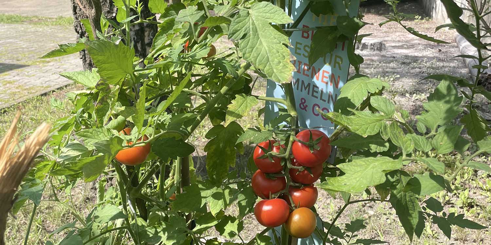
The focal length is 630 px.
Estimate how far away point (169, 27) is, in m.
0.903
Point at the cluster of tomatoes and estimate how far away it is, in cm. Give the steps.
Location: (298, 190)
Edge pixels: (279, 225), (302, 130)
Size in pixels = sqrt((302 - 279)**2 + (225 - 130)**2) = 98 px
Physical size ~ 13.6 cm
Distance = focal length * physical size / size in pixels = 630 * 13.6 / 98 = 87.4 cm
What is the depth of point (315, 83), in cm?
96.6
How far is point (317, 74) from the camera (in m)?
0.957
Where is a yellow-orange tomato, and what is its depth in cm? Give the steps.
Location: (133, 151)
Edge pixels: (126, 164), (143, 135)
Size in pixels = sqrt((143 - 126)**2 + (164 - 135)**2) = 34 px
Physical size ~ 4.7 cm
Distance = focal length * physical size / size in pixels = 630 * 4.7 / 34 = 87.1 cm
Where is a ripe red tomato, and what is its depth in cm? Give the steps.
Location: (306, 151)
Edge pixels: (292, 153), (330, 142)
Size in pixels = sqrt((330 - 292)**2 + (153 - 142)**2) = 40 px
Physical size ~ 5.3 cm
Distance = focal length * physical size / size in pixels = 630 * 5.3 / 40 = 83.5 cm
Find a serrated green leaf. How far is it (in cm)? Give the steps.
Location: (361, 174)
Edge pixels: (320, 187), (401, 161)
Size in pixels = sqrt((401 - 320)**2 + (187 - 161)**2) = 85 px
Physical size ~ 10.3 cm
Distance = focal length * physical size / size in pixels = 630 * 10.3 / 85 = 76.3 cm
